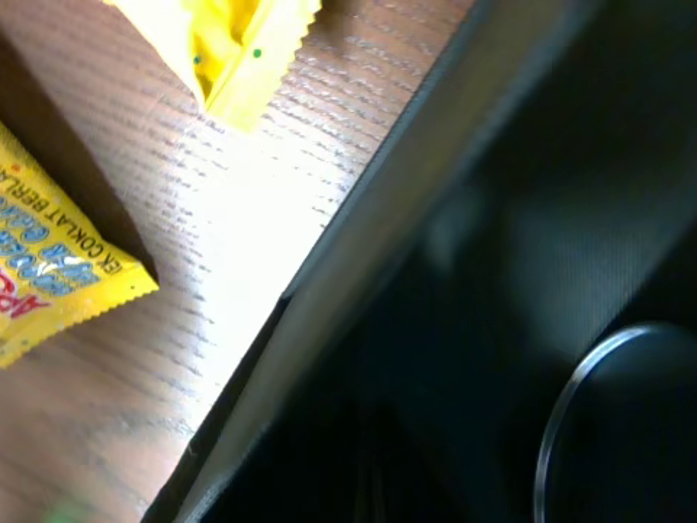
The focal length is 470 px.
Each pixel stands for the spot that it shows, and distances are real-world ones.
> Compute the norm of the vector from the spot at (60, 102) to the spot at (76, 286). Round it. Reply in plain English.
roughly 2 in
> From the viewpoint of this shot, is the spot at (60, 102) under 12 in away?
yes
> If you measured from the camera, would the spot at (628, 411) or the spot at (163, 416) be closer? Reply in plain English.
The spot at (628, 411) sits closer.
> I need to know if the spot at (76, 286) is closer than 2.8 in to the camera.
no
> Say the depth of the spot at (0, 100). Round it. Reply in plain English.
I'd estimate 5 in.
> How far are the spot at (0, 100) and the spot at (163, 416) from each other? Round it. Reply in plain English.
My estimate is 4 in.
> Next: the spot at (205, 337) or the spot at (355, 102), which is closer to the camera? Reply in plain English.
the spot at (355, 102)
